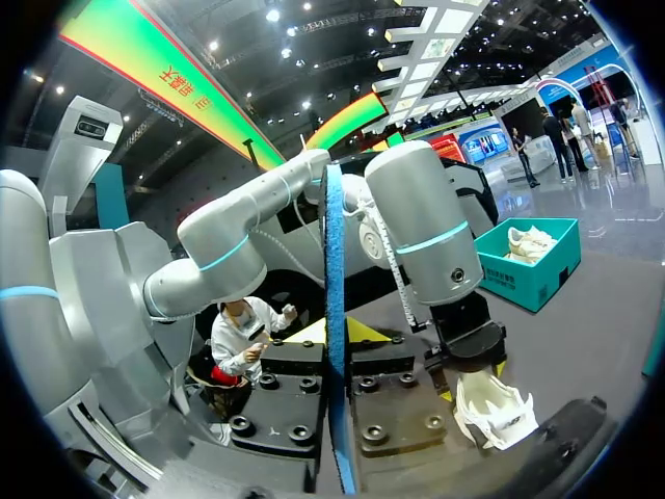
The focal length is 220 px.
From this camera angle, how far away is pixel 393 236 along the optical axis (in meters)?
0.242

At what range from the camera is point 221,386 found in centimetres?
135.1

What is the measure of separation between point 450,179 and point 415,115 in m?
5.155

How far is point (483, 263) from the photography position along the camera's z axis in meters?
0.588

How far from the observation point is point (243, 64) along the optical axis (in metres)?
3.464

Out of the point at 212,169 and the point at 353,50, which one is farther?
the point at 212,169

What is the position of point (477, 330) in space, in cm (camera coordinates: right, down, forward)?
(16.5, 10.7, 20.6)

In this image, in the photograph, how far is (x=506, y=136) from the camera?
4959mm

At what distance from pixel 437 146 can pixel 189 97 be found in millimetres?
7070

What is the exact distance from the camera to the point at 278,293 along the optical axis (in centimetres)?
262.4

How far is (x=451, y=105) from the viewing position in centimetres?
600.5

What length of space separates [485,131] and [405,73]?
3192 mm

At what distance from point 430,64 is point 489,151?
10.891ft

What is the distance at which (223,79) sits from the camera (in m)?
3.603

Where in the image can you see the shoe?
[497,406]

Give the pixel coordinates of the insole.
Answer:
(336, 312)

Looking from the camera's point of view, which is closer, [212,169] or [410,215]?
[410,215]

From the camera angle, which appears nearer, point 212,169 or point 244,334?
point 244,334

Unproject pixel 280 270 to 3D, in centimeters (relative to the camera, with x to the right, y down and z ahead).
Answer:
(-69.9, 38.3, 260.3)
